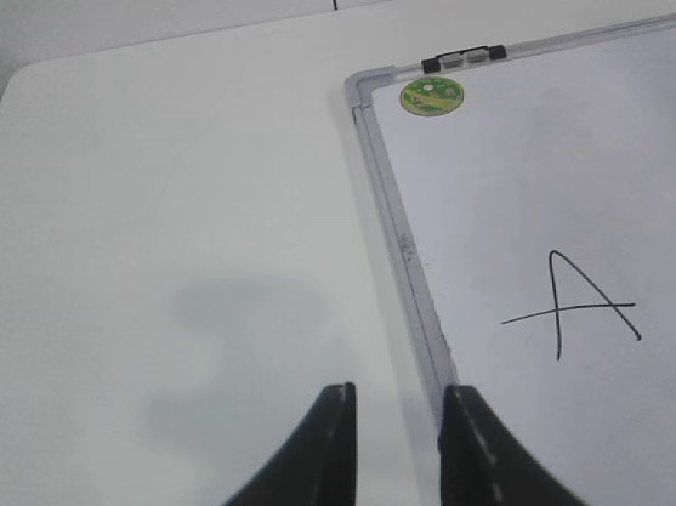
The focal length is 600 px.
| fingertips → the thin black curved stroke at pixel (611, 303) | 11.8in |
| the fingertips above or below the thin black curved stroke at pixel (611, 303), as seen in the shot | below |
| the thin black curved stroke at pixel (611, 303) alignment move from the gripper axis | right: 5.4in, down: 3.2in |
